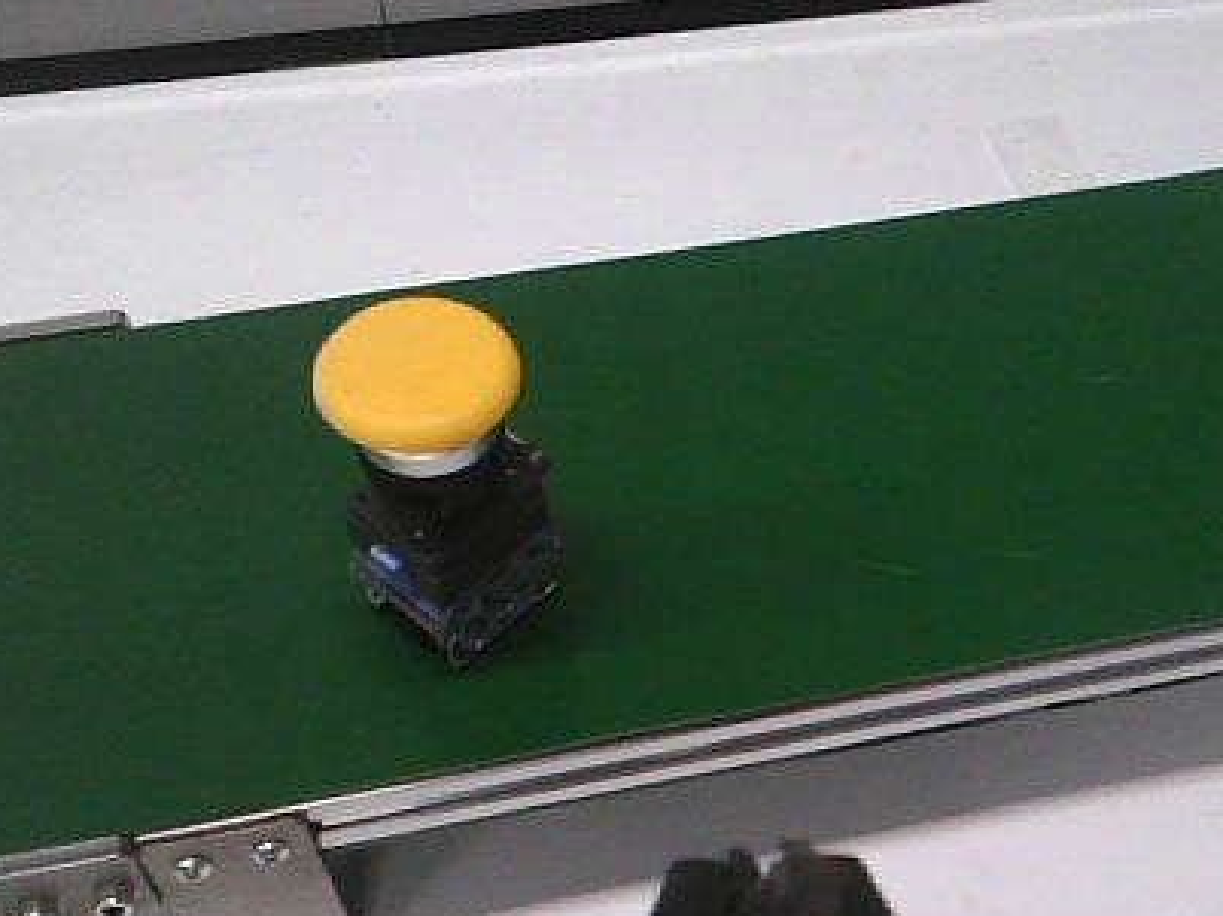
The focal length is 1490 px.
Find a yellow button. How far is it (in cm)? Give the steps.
Pixel: (418, 375)
Edge pixels: (314, 374), (518, 374)
Size in pixels = 518 - 314 = 204 px
Real size ~ 3.7 cm
Depth = focal length * real size / size in pixels = 1490 * 3.7 / 204 = 27.0 cm
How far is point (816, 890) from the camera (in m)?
0.111
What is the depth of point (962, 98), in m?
0.565
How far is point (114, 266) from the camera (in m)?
0.497
